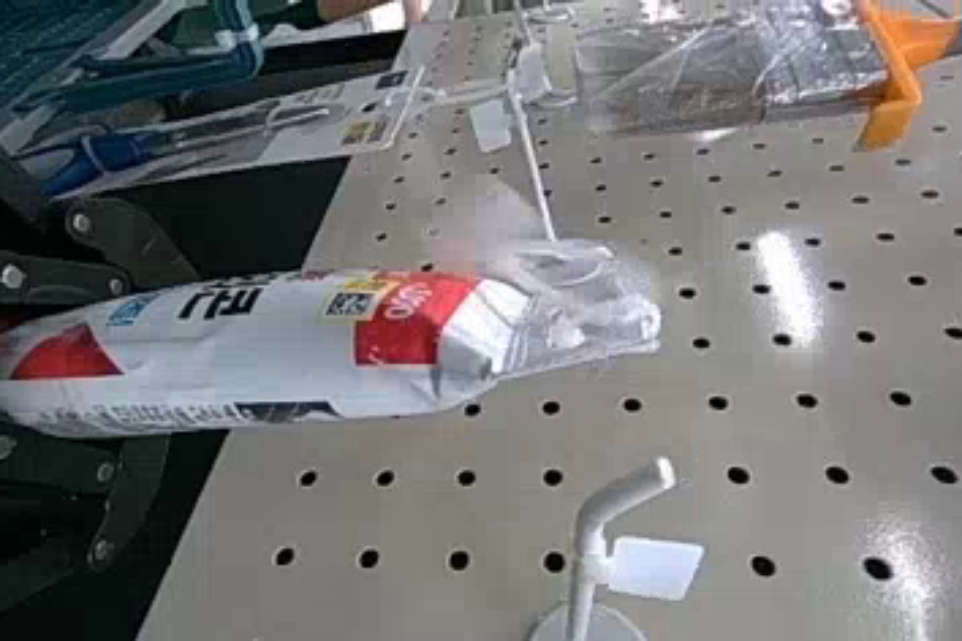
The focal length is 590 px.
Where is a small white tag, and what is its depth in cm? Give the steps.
Position in the image: (653, 566)
Endpoints: (609, 563), (693, 573)
Size in pixels = √((693 - 609)² + (573 - 563)²) = 85 px
Physical size ≈ 1.4 cm
Depth = focal length × physical size / size in pixels = 590 × 1.4 / 85 = 9.7 cm
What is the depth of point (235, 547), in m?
0.20
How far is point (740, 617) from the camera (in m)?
0.16
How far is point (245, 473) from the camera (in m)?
0.22
